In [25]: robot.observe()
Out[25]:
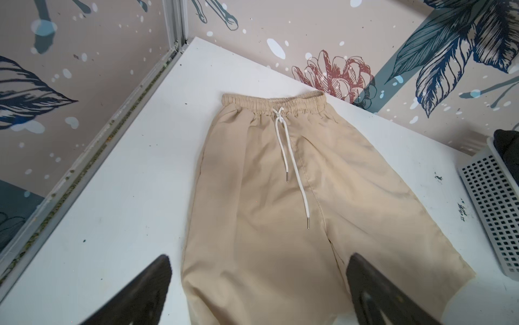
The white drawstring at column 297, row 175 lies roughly 0.317 m from the fingertips.
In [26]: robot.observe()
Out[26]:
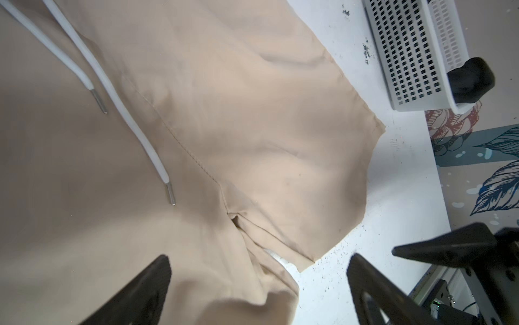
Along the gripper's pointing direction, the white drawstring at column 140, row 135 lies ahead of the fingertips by 0.096 m.
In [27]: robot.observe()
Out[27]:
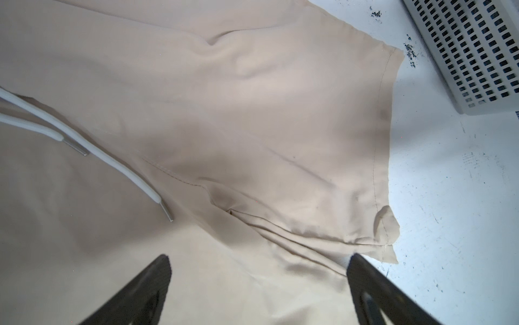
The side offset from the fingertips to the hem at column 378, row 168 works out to 0.167 m to the right.
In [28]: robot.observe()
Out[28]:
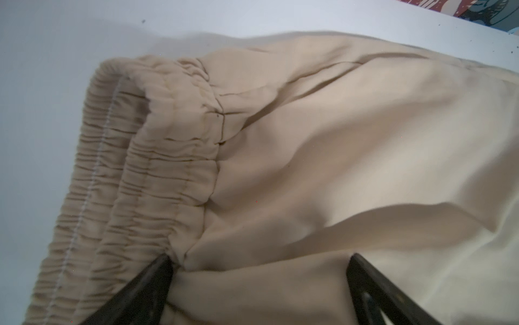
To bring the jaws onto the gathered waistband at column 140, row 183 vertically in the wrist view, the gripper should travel 0.040 m up.
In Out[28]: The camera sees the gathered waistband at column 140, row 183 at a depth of 0.085 m.
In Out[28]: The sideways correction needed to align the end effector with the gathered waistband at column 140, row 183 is 0.054 m to the left.
